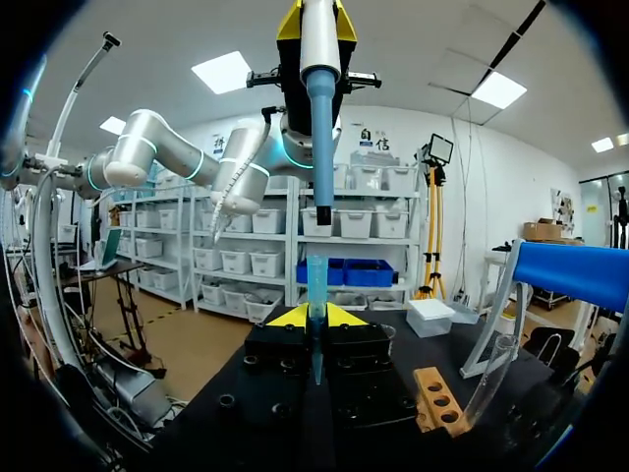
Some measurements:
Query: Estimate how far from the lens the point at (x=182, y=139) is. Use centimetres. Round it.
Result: 44 centimetres.
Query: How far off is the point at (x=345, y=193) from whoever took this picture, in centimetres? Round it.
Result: 178 centimetres.
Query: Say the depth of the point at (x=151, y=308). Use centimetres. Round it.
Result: 179 centimetres.
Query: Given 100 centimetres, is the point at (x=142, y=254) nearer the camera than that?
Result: No.
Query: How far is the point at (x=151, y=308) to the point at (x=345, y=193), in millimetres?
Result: 2621 millimetres.
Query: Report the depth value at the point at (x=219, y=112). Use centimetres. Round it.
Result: 239 centimetres.
